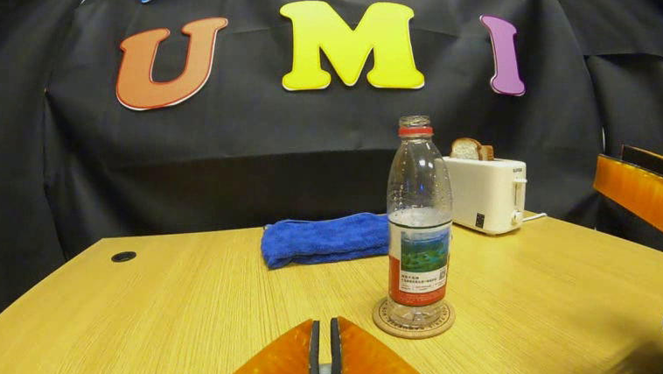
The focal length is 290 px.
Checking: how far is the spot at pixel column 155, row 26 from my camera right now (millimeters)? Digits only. 527
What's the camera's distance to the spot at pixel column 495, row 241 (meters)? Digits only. 0.441
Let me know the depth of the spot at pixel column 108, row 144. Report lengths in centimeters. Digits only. 51.6
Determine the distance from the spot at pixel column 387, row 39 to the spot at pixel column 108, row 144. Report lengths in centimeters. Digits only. 73.7
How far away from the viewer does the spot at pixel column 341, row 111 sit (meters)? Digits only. 0.601
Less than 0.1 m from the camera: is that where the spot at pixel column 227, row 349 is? No.
